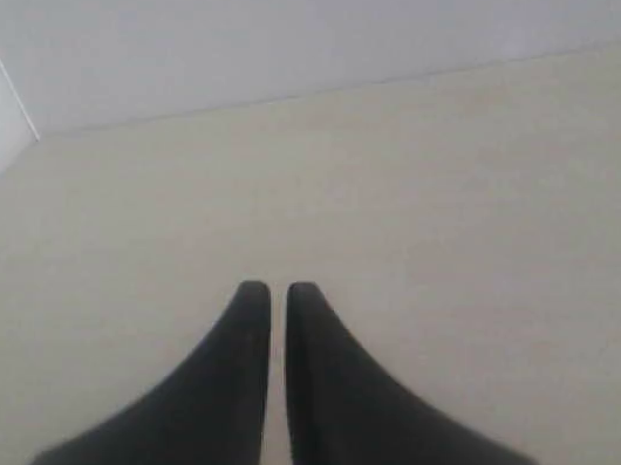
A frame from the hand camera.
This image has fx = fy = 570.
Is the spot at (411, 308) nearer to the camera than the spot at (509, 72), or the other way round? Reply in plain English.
That would be the spot at (411, 308).
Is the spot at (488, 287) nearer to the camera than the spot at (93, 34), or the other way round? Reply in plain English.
That would be the spot at (488, 287).
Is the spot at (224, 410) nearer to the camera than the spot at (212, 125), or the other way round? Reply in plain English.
That would be the spot at (224, 410).
